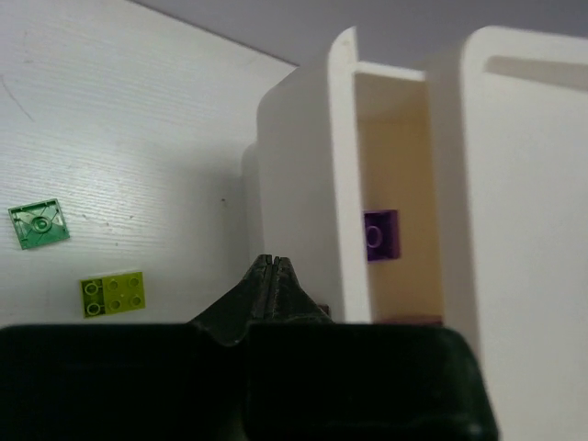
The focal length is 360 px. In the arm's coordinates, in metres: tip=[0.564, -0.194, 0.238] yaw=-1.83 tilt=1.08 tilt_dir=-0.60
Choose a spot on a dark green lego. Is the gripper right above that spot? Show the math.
Dark green lego: pixel (39, 223)
Going straight down, the gripper lands at: (158, 261)
Offset right in the image ≈ -0.094 m
Offset up in the image ≈ 0.030 m
Image right, in the arm's axes = (cos(yaw), sin(yaw)) = (cos(-1.83), sin(-1.83)) = (-0.256, -0.967)
Image up, in the arm's axes = (-sin(yaw), cos(yaw)) = (0.967, -0.256)
Move = offset right * image right + offset up * image up = -0.094 * (-0.256, -0.967) + 0.030 * (0.967, -0.256) = (0.053, 0.083) m
New position = tip + move = (0.564, -0.194) + (0.053, 0.083) = (0.617, -0.111) m
Length of the move = sqrt(0.053^2 + 0.083^2) = 0.098 m
Lined up (within 0.02 m)? 0.098 >= 0.02, so no
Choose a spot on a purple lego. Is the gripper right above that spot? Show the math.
Purple lego: pixel (381, 234)
Going straight down, the gripper lands at: (158, 261)
Offset right in the image ≈ 0.090 m
Offset up in the image ≈ 0.017 m
Image right, in the arm's axes = (cos(yaw), sin(yaw)) = (cos(-1.83), sin(-1.83)) = (-0.256, -0.967)
Image up, in the arm's axes = (-sin(yaw), cos(yaw)) = (0.967, -0.256)
Move = offset right * image right + offset up * image up = 0.090 * (-0.256, -0.967) + 0.017 * (0.967, -0.256) = (-0.007, -0.091) m
New position = tip + move = (0.564, -0.194) + (-0.007, -0.091) = (0.557, -0.285) m
Length of the move = sqrt((-0.007)^2 + (-0.091)^2) = 0.091 m
Lined up (within 0.02 m)? 0.091 >= 0.02, so no
